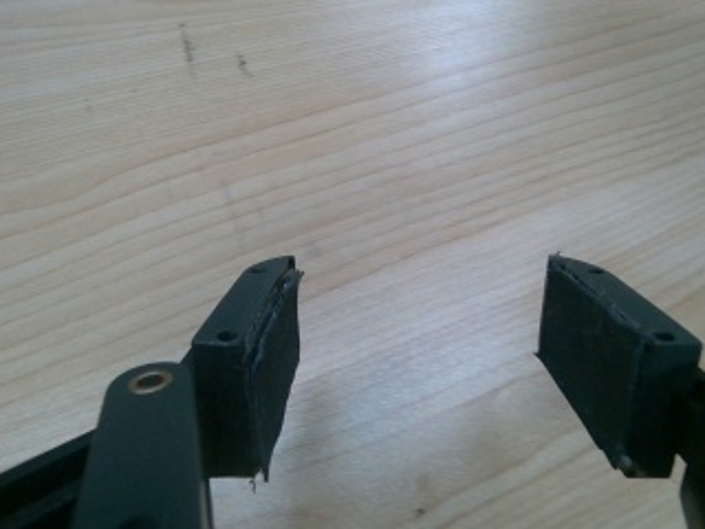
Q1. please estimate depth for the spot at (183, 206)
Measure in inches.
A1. 6.6 in.

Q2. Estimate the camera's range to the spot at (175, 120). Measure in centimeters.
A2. 18.8 cm.

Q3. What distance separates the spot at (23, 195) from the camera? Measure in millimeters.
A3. 170 mm.

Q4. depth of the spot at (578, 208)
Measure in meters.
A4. 0.163 m.

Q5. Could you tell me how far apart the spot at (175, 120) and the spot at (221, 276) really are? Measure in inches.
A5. 3.0 in.

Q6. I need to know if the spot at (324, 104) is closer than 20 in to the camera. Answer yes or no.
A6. Yes.

